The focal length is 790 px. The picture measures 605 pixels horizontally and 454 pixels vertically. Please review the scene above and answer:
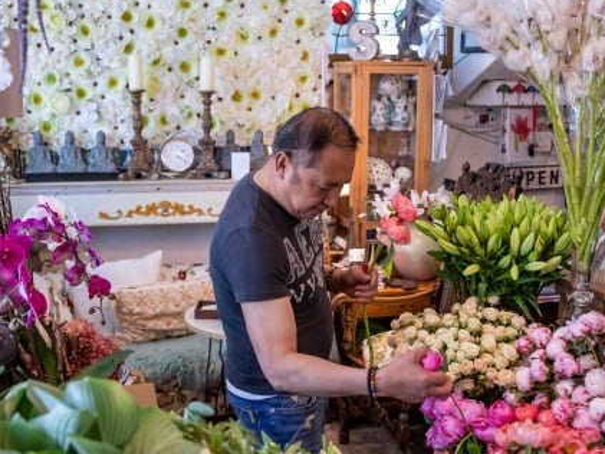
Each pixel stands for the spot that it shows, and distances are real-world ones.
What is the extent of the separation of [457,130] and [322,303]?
11.7ft

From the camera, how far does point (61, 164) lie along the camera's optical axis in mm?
4288

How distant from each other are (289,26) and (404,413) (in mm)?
2477

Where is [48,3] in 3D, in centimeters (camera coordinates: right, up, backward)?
(-135, 118, -424)

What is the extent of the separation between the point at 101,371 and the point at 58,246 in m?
0.62

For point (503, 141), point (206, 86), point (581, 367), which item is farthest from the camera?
point (503, 141)

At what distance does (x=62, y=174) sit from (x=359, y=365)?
208 cm

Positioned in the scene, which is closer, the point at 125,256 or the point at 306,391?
the point at 306,391

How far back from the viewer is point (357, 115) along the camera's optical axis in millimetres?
4301

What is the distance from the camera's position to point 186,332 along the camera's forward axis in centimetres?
377

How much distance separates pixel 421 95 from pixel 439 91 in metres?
0.40

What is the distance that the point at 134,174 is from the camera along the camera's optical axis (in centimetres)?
436

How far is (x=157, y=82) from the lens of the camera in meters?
4.47

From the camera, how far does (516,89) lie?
16.5 feet

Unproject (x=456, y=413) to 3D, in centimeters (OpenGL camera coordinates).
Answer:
(30, -36, -151)

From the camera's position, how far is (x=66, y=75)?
14.2 ft

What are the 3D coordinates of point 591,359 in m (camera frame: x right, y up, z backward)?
(0.55, -0.26, -1.51)

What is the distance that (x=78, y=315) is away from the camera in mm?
3599

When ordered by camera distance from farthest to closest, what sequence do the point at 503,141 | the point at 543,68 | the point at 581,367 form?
the point at 503,141 > the point at 543,68 > the point at 581,367

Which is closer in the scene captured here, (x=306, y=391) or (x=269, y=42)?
(x=306, y=391)

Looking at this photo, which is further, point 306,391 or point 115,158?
point 115,158

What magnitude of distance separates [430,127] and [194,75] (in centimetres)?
136

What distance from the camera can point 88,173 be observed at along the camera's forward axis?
14.2 feet
